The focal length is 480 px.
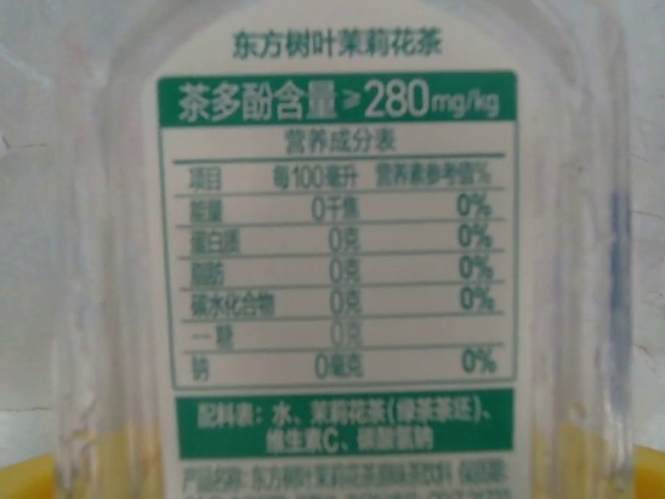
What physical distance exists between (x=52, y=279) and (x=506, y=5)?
0.107 m

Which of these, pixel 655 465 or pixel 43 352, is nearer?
pixel 655 465

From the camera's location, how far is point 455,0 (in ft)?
0.312

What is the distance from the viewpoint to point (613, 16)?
0.094 m

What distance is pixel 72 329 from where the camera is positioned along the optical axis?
0.318 ft

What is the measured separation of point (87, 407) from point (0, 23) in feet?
0.261

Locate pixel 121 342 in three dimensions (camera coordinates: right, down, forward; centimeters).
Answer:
(-4.2, 1.9, 9.6)

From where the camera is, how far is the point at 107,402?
0.313 feet

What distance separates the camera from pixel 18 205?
9.7 centimetres

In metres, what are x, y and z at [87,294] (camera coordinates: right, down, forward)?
(-0.050, 0.009, 0.097)

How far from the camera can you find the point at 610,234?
9.4 centimetres

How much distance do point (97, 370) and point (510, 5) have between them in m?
0.111

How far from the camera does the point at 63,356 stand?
9.7cm

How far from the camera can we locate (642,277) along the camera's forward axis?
0.094 m

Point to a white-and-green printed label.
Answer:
(342,272)

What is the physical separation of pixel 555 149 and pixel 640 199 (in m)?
0.020
